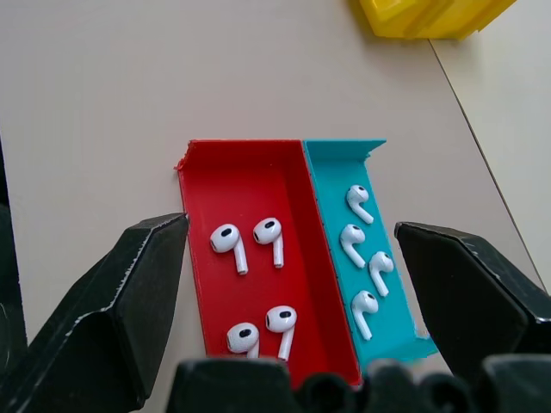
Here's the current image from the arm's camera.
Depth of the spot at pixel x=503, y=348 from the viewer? 0.063 meters.
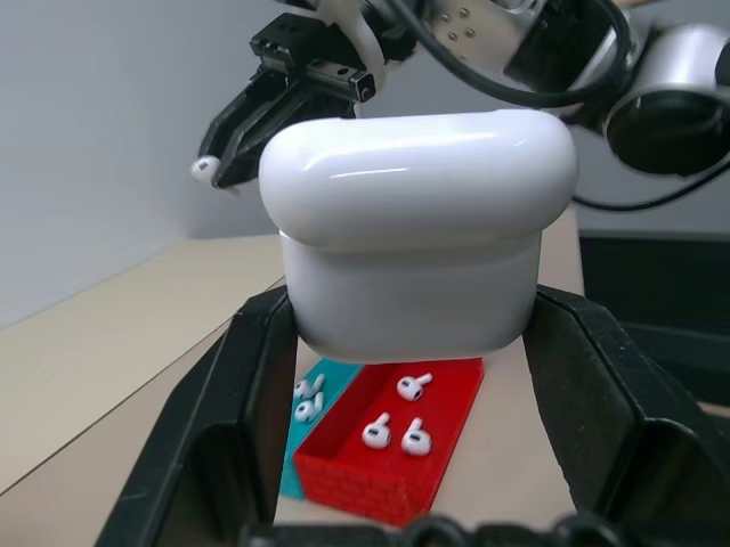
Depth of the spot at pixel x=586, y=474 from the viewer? 0.068 meters.
